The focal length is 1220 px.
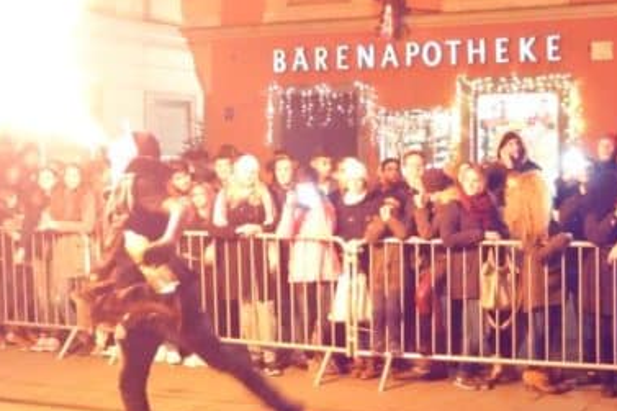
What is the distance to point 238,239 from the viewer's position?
10.5 m

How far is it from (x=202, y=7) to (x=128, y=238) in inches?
453

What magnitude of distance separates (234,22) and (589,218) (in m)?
9.51

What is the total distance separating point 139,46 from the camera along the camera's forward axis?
2435cm

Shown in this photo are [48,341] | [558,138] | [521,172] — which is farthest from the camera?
[558,138]

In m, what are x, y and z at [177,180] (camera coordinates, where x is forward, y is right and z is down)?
(11.16, -1.19, -0.23)

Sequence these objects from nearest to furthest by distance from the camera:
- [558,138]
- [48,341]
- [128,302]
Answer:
1. [128,302]
2. [48,341]
3. [558,138]

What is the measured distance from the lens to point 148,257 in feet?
22.8

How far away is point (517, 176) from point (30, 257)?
492 centimetres

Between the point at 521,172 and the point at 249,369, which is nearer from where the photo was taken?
the point at 249,369

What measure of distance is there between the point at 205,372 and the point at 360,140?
23.3 feet

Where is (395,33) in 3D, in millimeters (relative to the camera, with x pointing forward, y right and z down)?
(16516, 1185, -2347)

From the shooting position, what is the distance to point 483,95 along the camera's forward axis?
16149mm

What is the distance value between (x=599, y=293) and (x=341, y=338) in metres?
2.32

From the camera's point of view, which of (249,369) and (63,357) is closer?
(249,369)

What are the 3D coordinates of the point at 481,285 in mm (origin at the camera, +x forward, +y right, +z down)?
(9465, 1352, 624)

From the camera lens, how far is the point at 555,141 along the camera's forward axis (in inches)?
620

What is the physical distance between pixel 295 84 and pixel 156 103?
28.0 ft

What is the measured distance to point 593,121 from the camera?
15498mm

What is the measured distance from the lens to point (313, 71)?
1711 cm

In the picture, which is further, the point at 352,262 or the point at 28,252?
the point at 28,252

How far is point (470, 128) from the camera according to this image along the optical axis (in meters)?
16.2

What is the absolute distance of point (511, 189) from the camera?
30.8 ft
